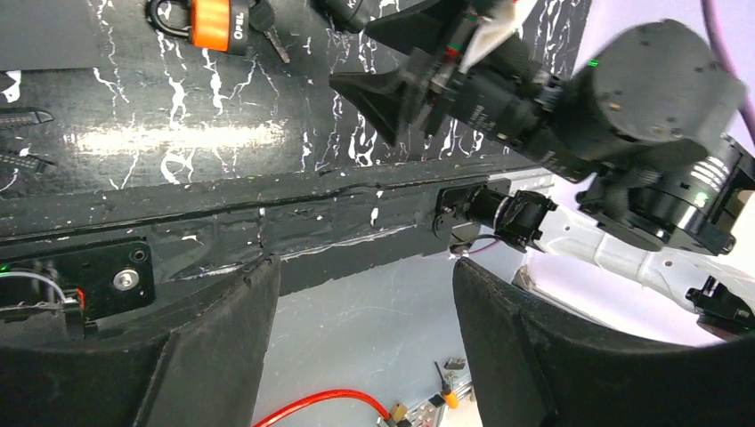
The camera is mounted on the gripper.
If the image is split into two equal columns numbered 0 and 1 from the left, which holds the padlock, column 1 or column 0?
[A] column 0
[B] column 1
[A]
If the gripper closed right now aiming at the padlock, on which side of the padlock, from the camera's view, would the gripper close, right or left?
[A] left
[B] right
[B]
